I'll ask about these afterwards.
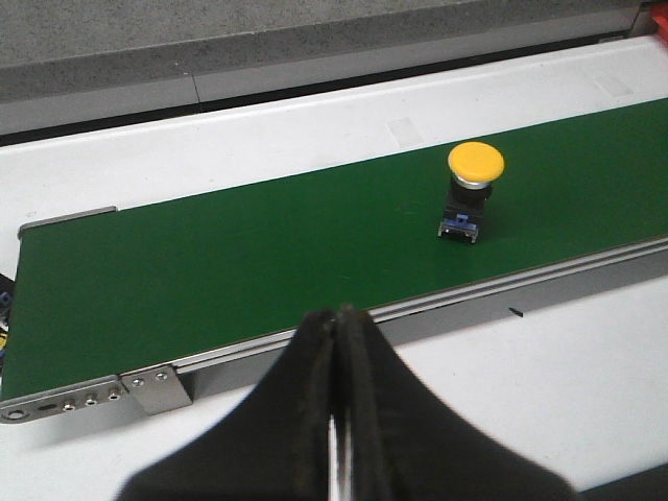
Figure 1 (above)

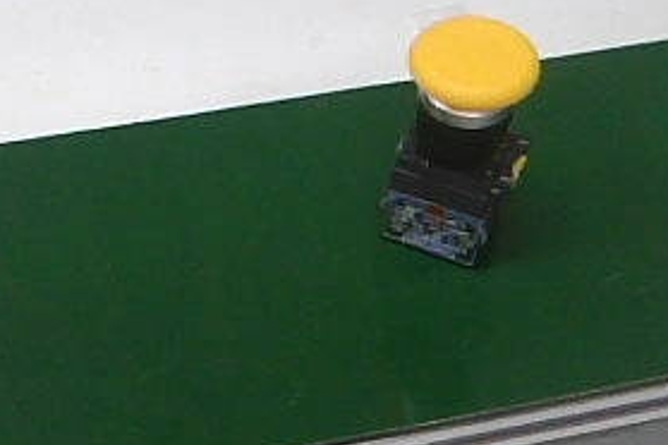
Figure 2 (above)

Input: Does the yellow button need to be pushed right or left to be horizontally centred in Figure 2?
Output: Left.
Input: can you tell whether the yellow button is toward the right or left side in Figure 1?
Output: Right.
